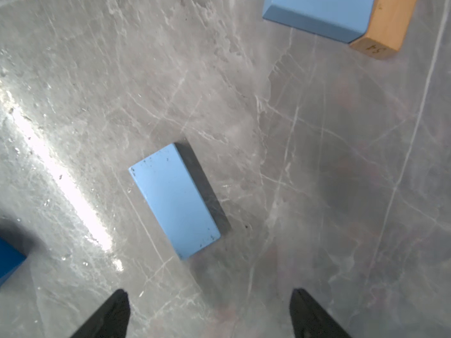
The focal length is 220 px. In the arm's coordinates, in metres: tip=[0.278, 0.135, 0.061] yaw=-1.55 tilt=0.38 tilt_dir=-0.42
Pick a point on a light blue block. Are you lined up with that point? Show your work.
Light blue block: at (332, 14)
Spot straight below the gripper: (192, 251)
Error right in the image ≈ 0.076 m
Error up in the image ≈ 0.135 m
Image right, in the arm's axes = (cos(yaw), sin(yaw)) = (cos(-1.55), sin(-1.55)) = (0.021, -1.000)
Image up, in the arm's axes = (-sin(yaw), cos(yaw)) = (1.000, 0.021)
Move = error right · image right + error up · image up = 0.076 · (0.021, -1.000) + 0.135 · (1.000, 0.021) = (0.137, -0.073) m
Target = tip + move = (0.278, 0.135) + (0.137, -0.073) = (0.415, 0.062) m
Length of the move = √(0.137² + (-0.073)²) = 0.155 m
Lined up (within 0.02 m)? 0.155 ≥ 0.02, so no
